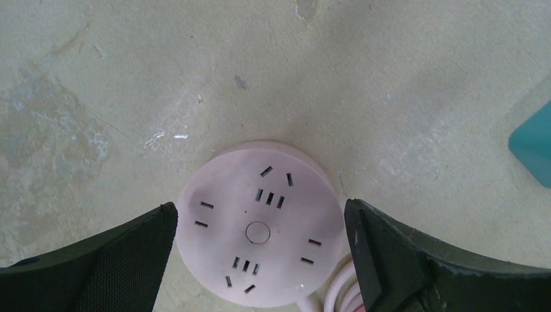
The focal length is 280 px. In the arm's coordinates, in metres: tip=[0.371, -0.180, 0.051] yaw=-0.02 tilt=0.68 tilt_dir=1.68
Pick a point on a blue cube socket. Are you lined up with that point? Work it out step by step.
Blue cube socket: at (531, 136)
Where the gripper would land, going straight down: (267, 199)
Gap right in the image ≈ 0.148 m
Gap up in the image ≈ 0.037 m
Image right, in the arm's axes = (cos(yaw), sin(yaw)) = (cos(-0.02), sin(-0.02)) = (1.000, -0.020)
Image up, in the arm's axes = (-sin(yaw), cos(yaw)) = (0.020, 1.000)
Move = gap right × image right + gap up × image up = 0.148 × (1.000, -0.020) + 0.037 × (0.020, 1.000) = (0.149, 0.034) m
Goal = tip + move = (0.371, -0.180) + (0.149, 0.034) = (0.520, -0.146) m
Length of the move = √(0.149² + 0.034²) = 0.153 m
Lined up (within 0.02 m)? 0.153 ≥ 0.02, so no
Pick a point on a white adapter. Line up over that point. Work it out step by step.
White adapter: at (260, 230)
Where the gripper would land, going straight down: (267, 199)
Gap right in the image ≈ -0.004 m
Gap up in the image ≈ -0.019 m
Image right, in the arm's axes = (cos(yaw), sin(yaw)) = (cos(-0.02), sin(-0.02)) = (1.000, -0.020)
Image up, in the arm's axes = (-sin(yaw), cos(yaw)) = (0.020, 1.000)
Move = gap right × image right + gap up × image up = -0.004 × (1.000, -0.020) + (-0.019) × (0.020, 1.000) = (-0.004, -0.019) m
Goal = tip + move = (0.371, -0.180) + (-0.004, -0.019) = (0.367, -0.199) m
Length of the move = √((-0.004)² + (-0.019)²) = 0.019 m
Lined up already (within 0.02 m)? 0.019 < 0.02, so yes
